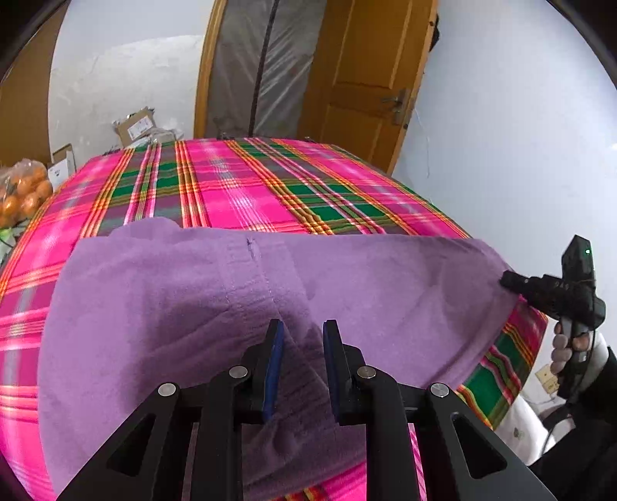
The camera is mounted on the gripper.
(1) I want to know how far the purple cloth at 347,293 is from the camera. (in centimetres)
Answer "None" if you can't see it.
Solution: Around 18.4 cm.
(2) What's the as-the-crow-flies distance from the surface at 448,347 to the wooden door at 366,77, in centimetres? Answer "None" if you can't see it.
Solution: Around 131.5 cm.
